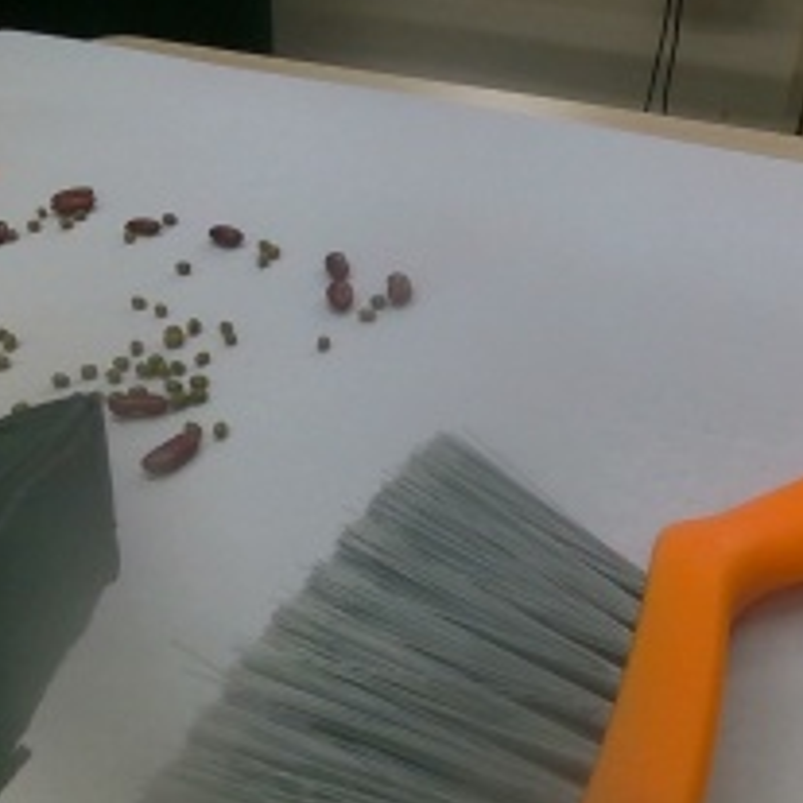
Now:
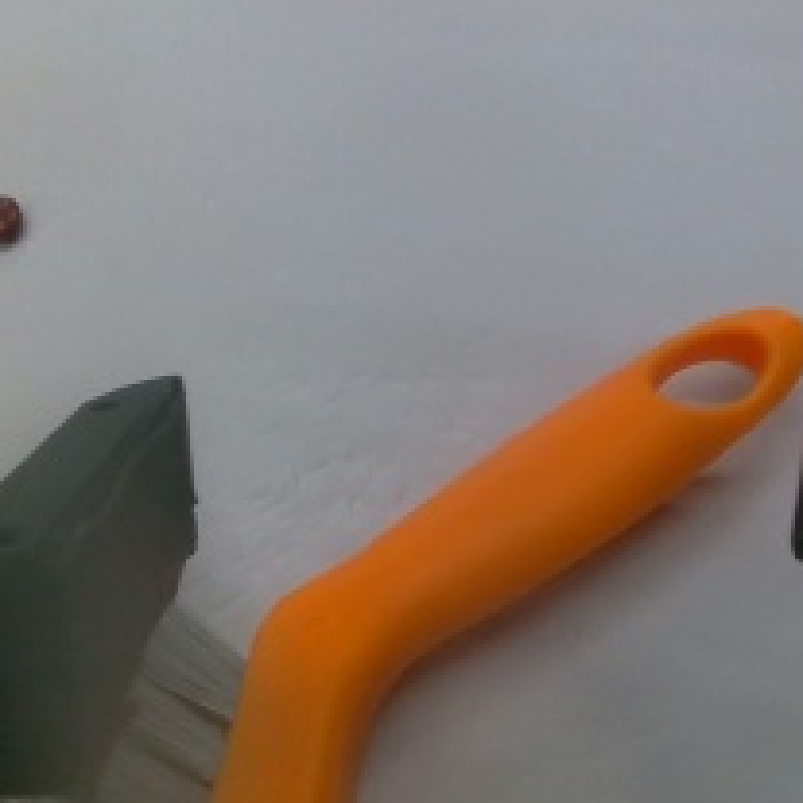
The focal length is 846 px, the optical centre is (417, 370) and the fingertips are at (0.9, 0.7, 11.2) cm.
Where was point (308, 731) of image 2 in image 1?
[695, 610]
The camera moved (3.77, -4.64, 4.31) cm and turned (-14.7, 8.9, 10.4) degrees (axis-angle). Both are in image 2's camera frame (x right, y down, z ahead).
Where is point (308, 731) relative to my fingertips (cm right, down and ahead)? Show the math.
In image 1: (695, 610)
Lens distortion: small
Corrected for the turn = (695, 610) rotated by (14.7, -8.9, -10.4) degrees = (566, 344)
Disparity in y = 344 − 731 = -387 px
Pixels from centre = 344 − 370 = -26 px
Depth = (focal length × move down − pixels from centre × move ahead) / disparity = (846 × (-4.64) − (-26) × 4.31) / (-387) = (-3925.44 − (-112.06)) / (-387) = -3813.38 / (-387) = 9.9 cm
Right of the camera = (x − centre x) × depth / focal length = (308 − 417) × 9.9 / 846 = -1.3 cm
Down from the camera = (y − centre y) × depth / focal length = (731 − 370) × 9.9 / 846 = 4.2 cm
Offset = (right, down, depth) − fingertips = (-1.3, 4.2, 9.9) − (0.9, 0.7, 11.2) = (-2.2, 3.5, -1.3) cm
Between the fingers? no
